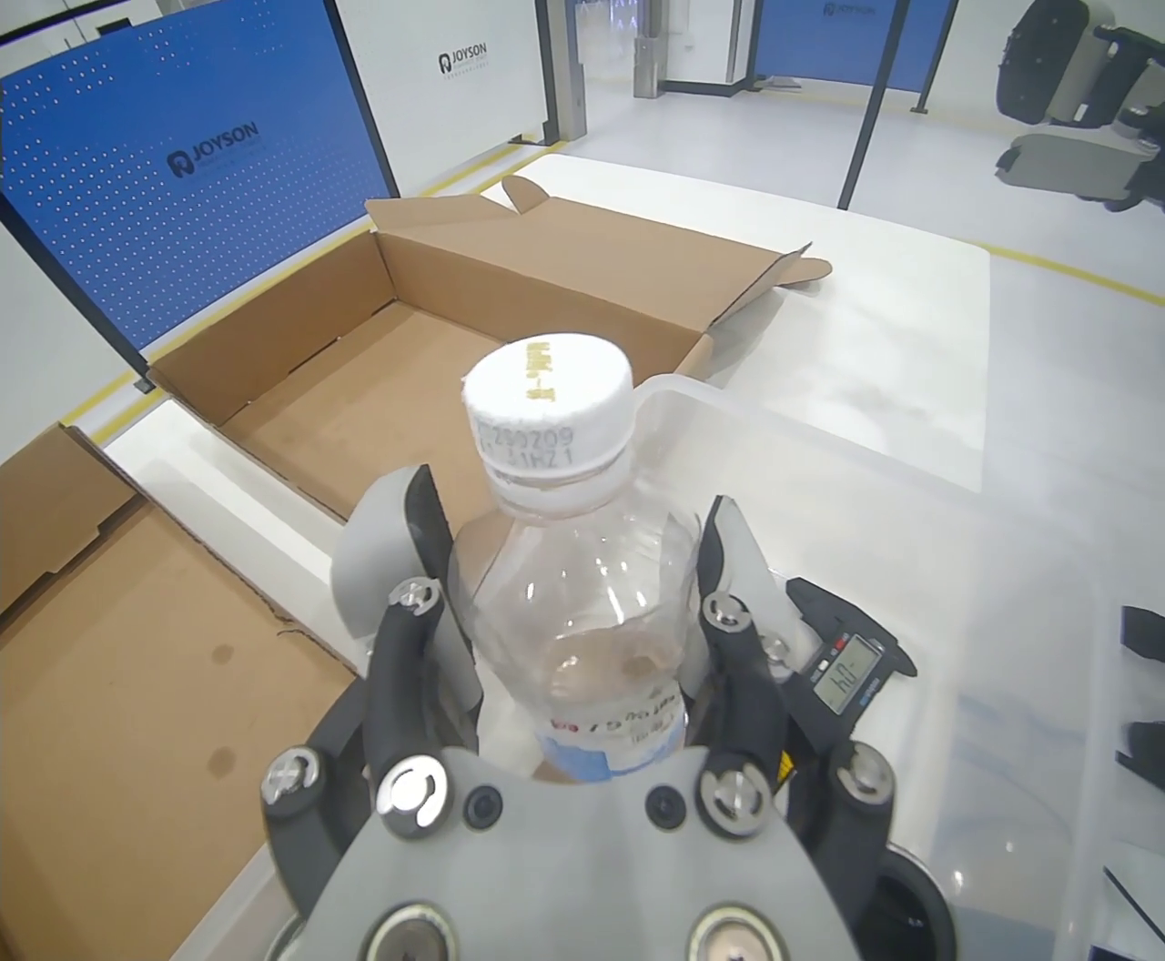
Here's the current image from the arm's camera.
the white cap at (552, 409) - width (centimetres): 3.4
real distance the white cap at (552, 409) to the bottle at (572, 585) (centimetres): 4.2
